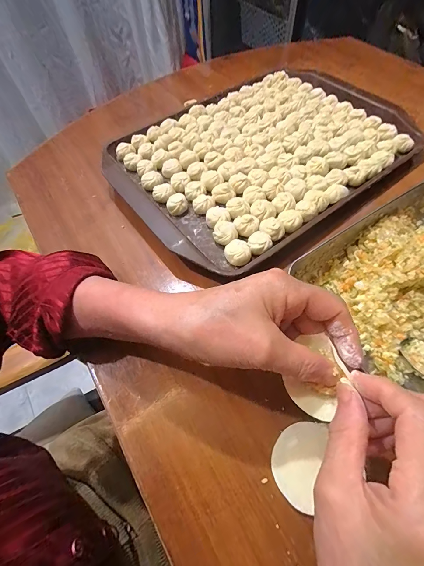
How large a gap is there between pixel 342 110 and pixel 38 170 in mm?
495

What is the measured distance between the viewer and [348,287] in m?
0.309

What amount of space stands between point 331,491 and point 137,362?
0.615ft

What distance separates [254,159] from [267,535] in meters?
0.392

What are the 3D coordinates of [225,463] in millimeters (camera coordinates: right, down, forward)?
(11, 146, 245)

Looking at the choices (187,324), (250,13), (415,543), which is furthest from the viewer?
(250,13)

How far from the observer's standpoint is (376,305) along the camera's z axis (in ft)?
0.919

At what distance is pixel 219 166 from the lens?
391 mm

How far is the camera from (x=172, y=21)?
49.30 inches

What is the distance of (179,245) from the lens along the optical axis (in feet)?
1.037

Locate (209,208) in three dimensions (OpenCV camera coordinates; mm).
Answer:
(-3, -92, 352)

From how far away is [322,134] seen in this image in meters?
0.423

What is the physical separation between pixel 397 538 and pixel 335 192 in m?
0.322

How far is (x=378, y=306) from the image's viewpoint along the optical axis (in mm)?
279

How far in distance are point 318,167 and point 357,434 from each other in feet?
1.060

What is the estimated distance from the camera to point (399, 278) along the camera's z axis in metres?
0.284

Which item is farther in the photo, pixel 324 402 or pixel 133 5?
pixel 133 5

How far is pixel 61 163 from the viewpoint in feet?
1.465

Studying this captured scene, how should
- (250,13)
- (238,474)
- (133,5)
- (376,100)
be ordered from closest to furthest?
(238,474), (376,100), (250,13), (133,5)

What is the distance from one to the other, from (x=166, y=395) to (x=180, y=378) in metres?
0.019

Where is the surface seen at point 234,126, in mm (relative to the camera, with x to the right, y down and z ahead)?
(34, -242, 440)

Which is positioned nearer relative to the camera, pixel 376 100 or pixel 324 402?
pixel 324 402

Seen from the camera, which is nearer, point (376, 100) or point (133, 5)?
point (376, 100)
